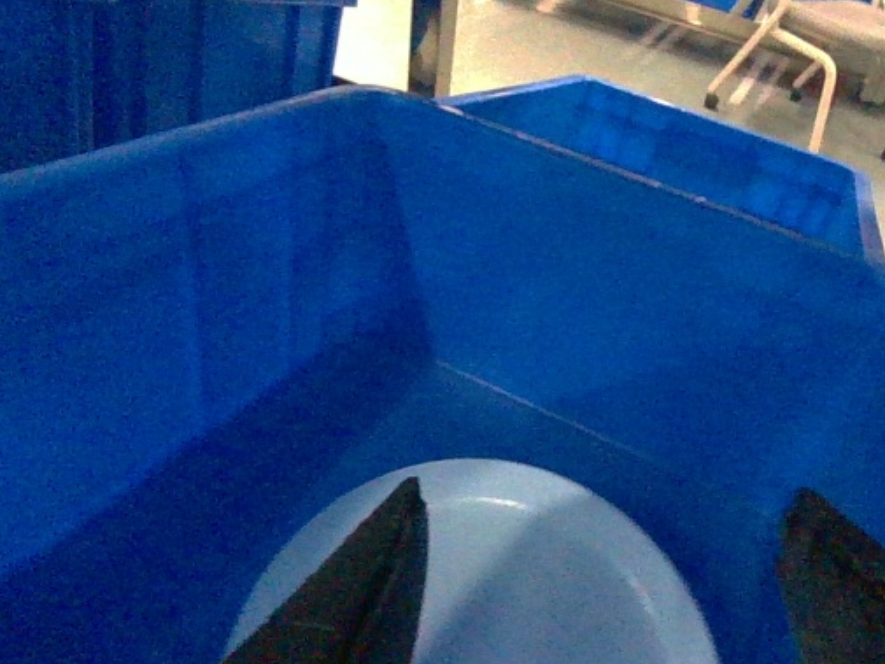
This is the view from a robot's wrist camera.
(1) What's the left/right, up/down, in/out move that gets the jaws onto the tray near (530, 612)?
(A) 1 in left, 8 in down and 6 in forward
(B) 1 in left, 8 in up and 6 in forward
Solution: (A)
